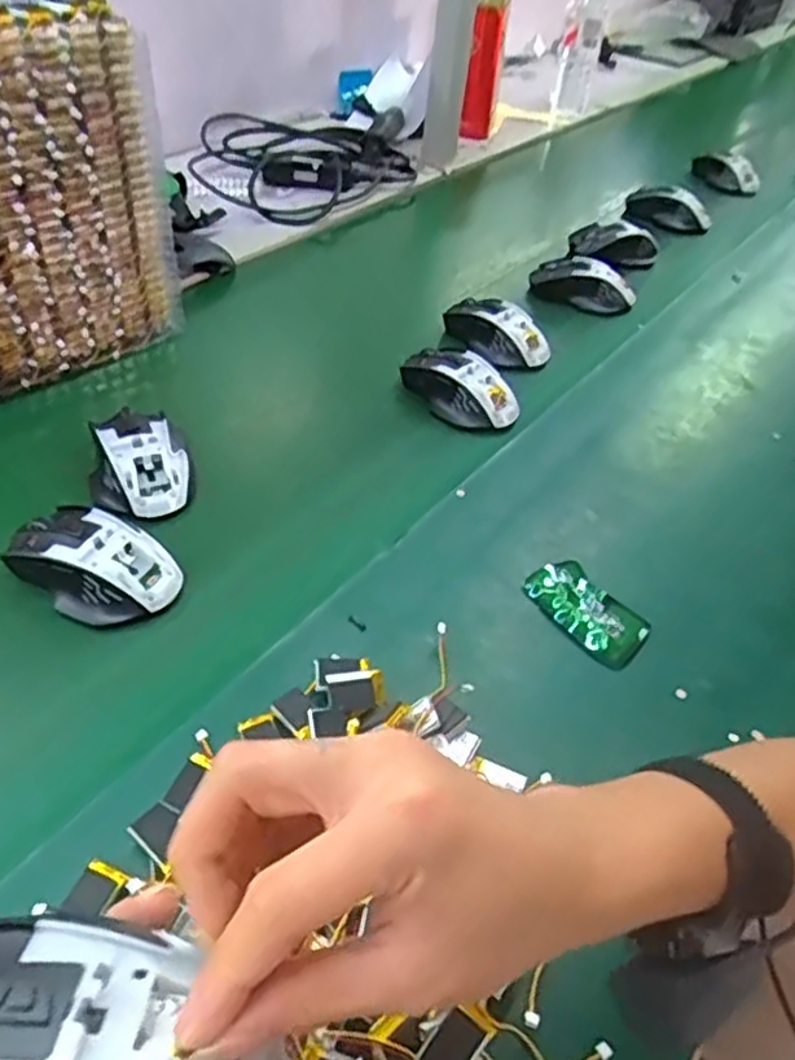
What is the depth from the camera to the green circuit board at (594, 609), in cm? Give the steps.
Opposite edges: (536, 570), (636, 654)
Physical span parallel to the image plane ≈ 8.8 cm
Apparent span = √((636 - 536)² + (654 - 570)²) = 131 px
Focal length ≈ 790 px
Distance = focal length × physical span / apparent span = 790 × 8.8 / 131 = 53.1 cm
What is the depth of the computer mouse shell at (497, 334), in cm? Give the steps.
Opposite edges: (453, 304), (547, 363)
Physical span parallel to the image plane ≈ 11.1 cm
Apparent span = √((547 - 453)² + (363 - 304)²) = 111 px
Distance = focal length × physical span / apparent span = 790 × 11.1 / 111 = 79.0 cm
